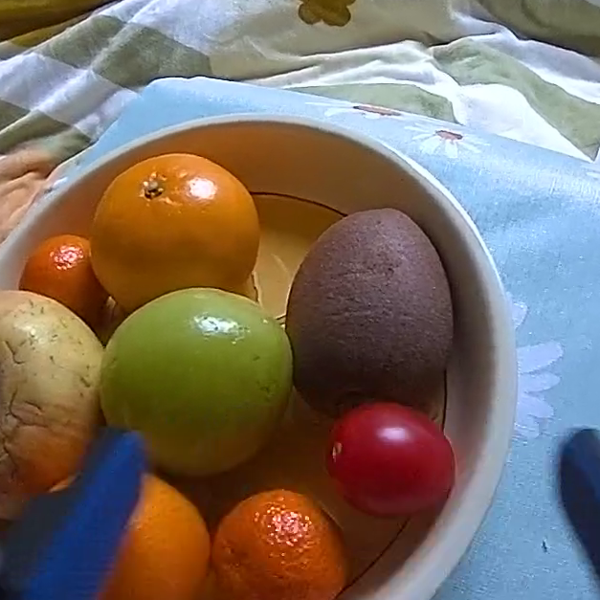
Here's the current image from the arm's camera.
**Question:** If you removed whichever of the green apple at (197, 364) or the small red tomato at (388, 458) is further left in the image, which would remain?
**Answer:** the small red tomato

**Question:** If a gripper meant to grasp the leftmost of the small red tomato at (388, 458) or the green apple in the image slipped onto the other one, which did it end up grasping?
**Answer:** the small red tomato

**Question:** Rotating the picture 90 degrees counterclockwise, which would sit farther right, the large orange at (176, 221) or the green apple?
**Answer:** the green apple

